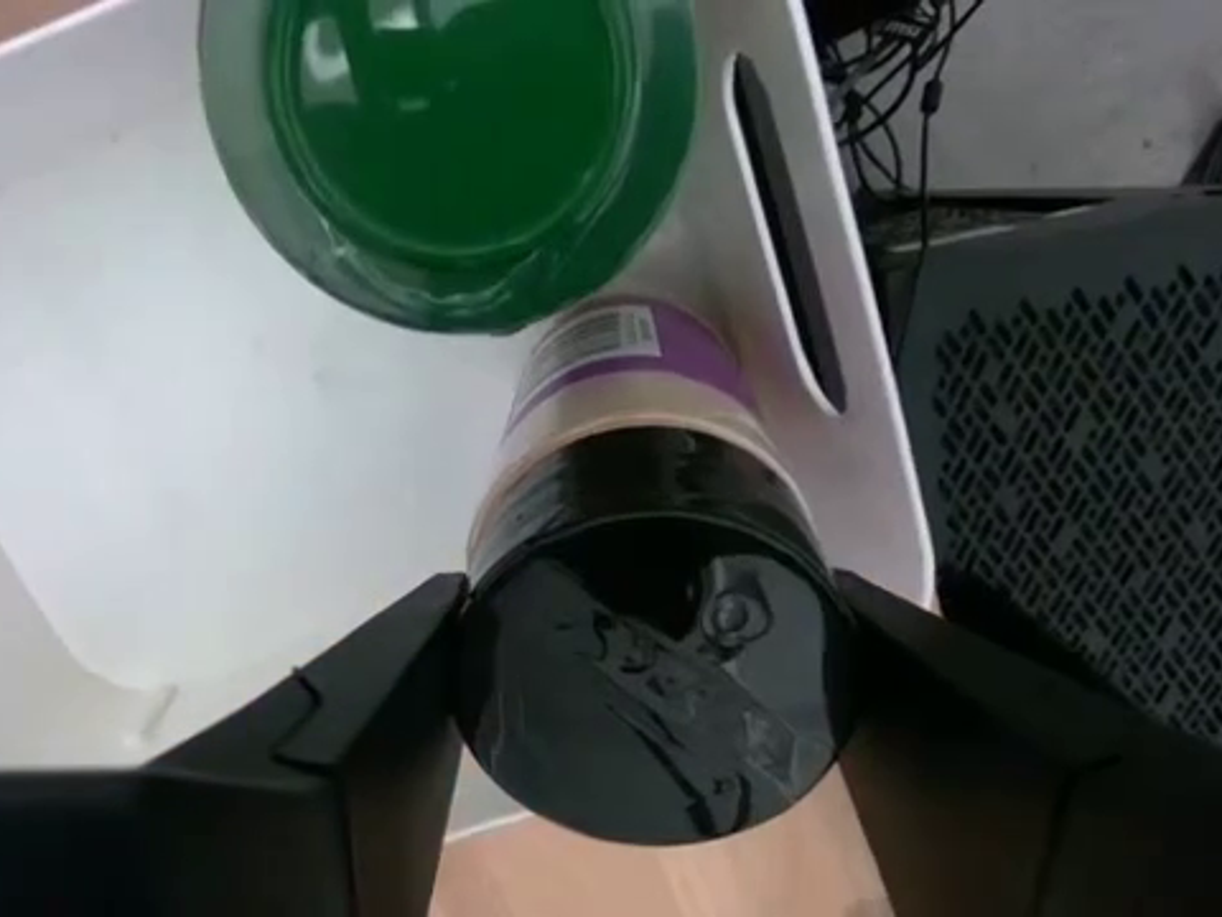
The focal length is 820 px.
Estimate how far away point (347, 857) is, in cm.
6.2
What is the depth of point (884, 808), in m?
0.085
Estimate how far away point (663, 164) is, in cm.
7.1
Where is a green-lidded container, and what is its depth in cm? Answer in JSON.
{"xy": [451, 128], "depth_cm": 6.7}
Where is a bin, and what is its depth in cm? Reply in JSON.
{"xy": [19, 436], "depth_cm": 18.6}
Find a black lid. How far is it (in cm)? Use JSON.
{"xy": [658, 676], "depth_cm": 8.4}
